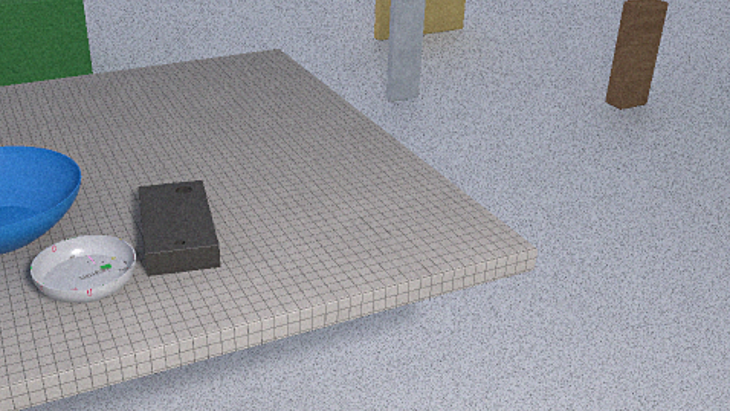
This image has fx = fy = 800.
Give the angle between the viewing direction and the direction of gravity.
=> 61°
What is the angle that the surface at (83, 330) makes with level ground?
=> 0°
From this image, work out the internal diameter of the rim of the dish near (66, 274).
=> 3.8 inches
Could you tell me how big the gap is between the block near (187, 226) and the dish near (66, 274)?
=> 0.3 inches
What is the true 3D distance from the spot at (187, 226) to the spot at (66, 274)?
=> 5.1 inches
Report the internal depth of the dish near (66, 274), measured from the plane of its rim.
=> 0.7 inches
